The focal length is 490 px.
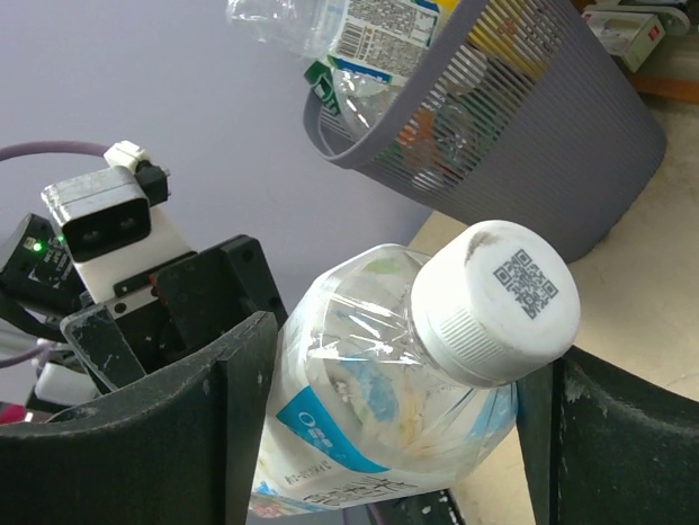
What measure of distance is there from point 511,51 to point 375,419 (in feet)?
1.14

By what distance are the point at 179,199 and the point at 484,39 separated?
536mm

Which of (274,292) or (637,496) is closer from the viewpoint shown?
(637,496)

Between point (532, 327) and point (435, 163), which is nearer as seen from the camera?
point (532, 327)

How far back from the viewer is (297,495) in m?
0.14

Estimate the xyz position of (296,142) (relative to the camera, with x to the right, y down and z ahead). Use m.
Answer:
(-0.078, -0.180, 0.742)

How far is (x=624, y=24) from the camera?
1.736ft

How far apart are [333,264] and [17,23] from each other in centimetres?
53.1

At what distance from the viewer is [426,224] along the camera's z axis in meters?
0.81

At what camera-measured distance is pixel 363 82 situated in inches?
17.02

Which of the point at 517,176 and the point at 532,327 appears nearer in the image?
the point at 532,327

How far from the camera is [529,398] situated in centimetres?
11.6

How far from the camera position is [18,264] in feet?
0.98

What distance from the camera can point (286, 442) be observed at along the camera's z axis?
0.425ft

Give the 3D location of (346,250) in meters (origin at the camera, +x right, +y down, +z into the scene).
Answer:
(-0.004, -0.021, 0.861)

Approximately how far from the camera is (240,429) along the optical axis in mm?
114

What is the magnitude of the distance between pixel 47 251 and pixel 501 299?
301 mm

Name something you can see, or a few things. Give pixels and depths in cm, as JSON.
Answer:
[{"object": "bin", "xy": [572, 136], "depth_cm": 42.3}, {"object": "blue-and-white label", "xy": [314, 430], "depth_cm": 11.9}, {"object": "bottle", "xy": [382, 407], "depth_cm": 11.3}, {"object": "white cap", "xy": [494, 300], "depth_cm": 9.0}]
